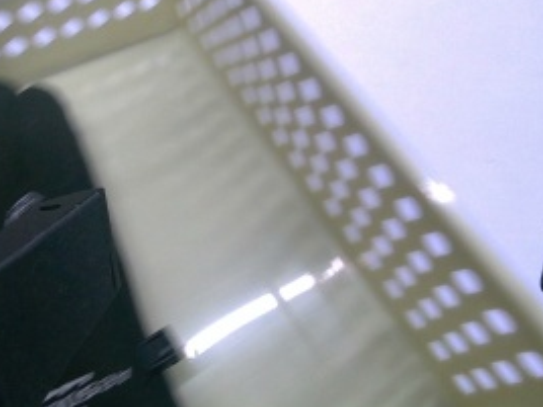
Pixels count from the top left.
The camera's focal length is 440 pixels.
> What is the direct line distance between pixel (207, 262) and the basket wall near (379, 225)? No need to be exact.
81 mm
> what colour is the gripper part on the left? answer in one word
black
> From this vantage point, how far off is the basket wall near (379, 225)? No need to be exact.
167 mm
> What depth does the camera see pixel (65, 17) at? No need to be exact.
239 mm
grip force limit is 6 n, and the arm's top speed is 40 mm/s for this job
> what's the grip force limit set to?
6 n
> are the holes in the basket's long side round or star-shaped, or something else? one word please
squarish
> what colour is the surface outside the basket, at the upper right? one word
white
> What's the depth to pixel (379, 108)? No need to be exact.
254 mm
